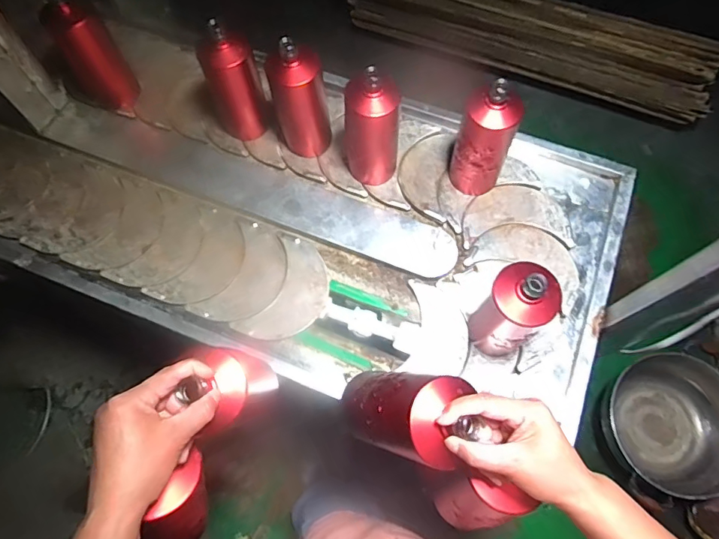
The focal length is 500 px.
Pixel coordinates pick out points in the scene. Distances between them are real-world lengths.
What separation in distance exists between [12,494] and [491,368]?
1.240 m

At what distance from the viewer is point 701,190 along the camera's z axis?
1.541 metres

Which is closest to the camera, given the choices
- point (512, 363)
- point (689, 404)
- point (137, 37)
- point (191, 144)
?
point (512, 363)

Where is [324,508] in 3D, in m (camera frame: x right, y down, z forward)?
(-0.067, 0.468, 0.972)

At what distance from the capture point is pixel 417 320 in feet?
2.504

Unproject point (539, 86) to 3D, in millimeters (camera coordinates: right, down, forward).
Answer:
(614, -622, 1677)

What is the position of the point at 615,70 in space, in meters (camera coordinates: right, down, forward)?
(0.792, -0.616, 1.519)

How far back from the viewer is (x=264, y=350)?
2.434ft

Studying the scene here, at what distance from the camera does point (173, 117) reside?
3.003ft

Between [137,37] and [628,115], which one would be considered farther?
[628,115]

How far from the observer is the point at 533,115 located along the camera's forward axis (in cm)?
175.4

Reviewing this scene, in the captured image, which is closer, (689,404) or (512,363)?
(512,363)

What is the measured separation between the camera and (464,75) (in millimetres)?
1766

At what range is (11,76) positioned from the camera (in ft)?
2.603

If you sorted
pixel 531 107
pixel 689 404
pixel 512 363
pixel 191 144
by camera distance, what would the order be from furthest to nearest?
pixel 531 107
pixel 689 404
pixel 191 144
pixel 512 363

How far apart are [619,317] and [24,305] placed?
1411 millimetres

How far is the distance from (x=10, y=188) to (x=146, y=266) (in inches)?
11.33

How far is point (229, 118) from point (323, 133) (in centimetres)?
16.0

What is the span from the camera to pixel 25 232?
0.823m

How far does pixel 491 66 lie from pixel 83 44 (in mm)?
1317

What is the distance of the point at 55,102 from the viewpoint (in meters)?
0.894

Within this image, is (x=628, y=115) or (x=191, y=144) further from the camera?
(x=628, y=115)

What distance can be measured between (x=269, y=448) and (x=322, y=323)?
2.318 feet
